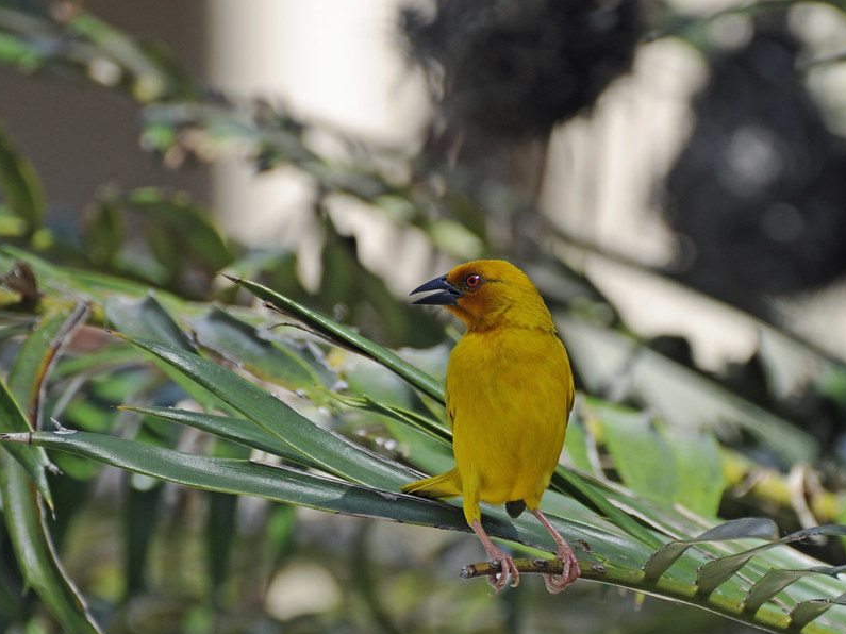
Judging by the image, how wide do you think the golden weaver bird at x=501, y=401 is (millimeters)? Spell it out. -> forty-two millimetres
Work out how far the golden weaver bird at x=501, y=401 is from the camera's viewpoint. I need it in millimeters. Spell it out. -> four hundred forty-one millimetres
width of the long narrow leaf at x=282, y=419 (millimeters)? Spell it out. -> eleven millimetres
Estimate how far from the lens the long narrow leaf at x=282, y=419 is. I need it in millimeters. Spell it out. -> four hundred forty millimetres
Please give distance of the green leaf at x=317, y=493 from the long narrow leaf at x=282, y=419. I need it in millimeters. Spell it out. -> twenty-eight millimetres
